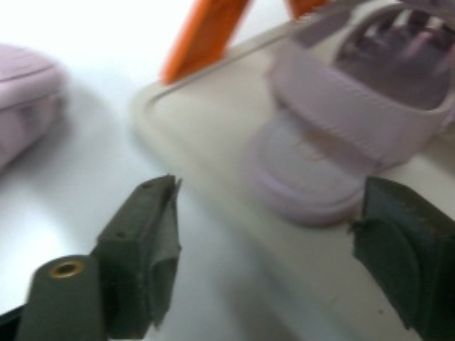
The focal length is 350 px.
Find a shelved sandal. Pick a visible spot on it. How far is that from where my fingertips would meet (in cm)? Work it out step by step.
Where the fingertips would meet: at (264, 204), depth ≈ 11.2 cm
Shelved sandal: at (368, 104), depth ≈ 10.8 cm
Ahead = object depth - fingertip depth = 10.8 - 11.2 = -0.4 cm
Right of the fingertips ≈ 3.2 cm
Down from the fingertips ≈ -3.1 cm
Straight-line distance = √(ahead² + right² + down²) = √((-0.4)² + 3.2² + (-3.1)²) = 4.5 cm
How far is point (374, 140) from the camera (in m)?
0.115
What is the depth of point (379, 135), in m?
0.113
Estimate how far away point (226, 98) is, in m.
0.187
